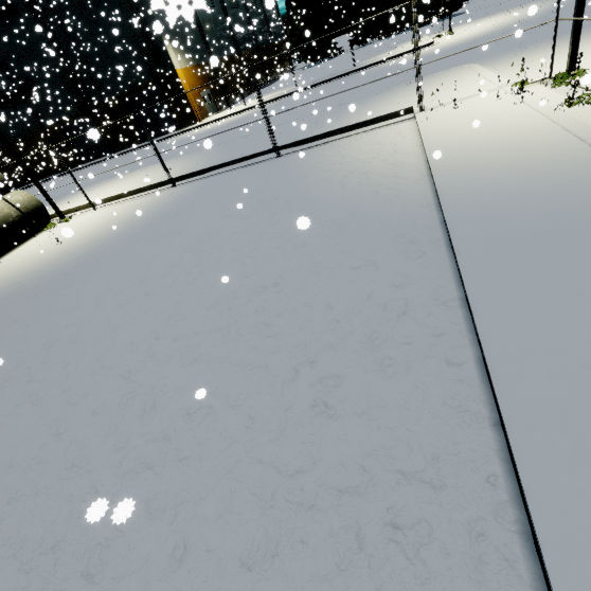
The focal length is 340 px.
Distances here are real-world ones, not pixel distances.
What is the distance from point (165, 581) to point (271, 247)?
18.2 ft

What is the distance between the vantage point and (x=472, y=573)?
220cm

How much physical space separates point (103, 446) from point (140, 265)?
5512 millimetres

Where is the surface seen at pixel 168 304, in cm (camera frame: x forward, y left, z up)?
(645, 244, -18)

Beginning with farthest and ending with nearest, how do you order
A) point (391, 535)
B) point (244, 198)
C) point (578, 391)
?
point (244, 198)
point (578, 391)
point (391, 535)

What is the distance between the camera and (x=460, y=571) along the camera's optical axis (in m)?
2.23

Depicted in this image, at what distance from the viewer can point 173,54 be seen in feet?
111

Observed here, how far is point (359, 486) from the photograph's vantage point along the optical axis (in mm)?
2826

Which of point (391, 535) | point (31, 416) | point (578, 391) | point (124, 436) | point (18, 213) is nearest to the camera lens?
point (391, 535)

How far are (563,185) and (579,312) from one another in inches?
115

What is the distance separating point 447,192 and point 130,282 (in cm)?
702

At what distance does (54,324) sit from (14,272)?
6772 mm

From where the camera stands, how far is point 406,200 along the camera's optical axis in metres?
6.88

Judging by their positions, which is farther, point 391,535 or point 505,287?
point 505,287

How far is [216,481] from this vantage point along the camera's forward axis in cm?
323

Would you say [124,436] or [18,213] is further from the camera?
[18,213]

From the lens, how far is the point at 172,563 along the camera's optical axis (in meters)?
2.77

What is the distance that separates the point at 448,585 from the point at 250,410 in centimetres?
230

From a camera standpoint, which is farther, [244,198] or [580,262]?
[244,198]

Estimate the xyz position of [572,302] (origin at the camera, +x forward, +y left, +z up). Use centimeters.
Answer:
(352, -281, -7)

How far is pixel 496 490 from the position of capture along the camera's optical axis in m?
2.52

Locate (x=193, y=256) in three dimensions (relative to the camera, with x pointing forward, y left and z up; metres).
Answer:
(7.97, 2.42, 0.91)

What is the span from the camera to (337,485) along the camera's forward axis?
2889 mm
